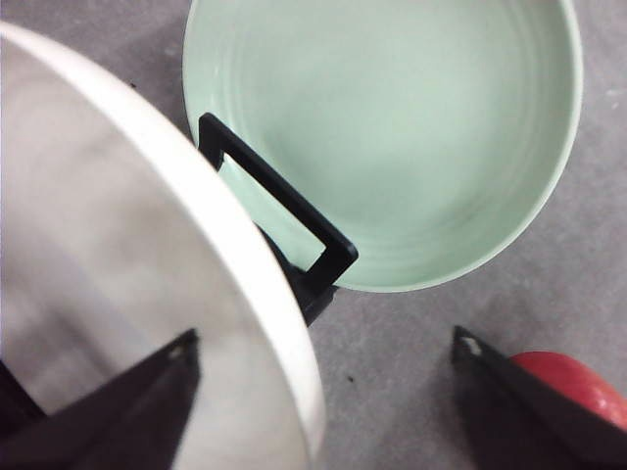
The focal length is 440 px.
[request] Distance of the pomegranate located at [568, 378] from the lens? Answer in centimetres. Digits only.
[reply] 23.7
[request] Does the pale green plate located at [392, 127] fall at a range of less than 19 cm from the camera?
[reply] No
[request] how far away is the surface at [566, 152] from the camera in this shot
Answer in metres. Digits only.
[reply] 0.187
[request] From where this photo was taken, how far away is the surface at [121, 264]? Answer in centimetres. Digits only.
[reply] 16.0
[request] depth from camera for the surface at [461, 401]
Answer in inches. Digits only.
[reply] 4.7
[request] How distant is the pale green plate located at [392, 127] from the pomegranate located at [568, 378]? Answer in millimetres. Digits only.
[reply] 163
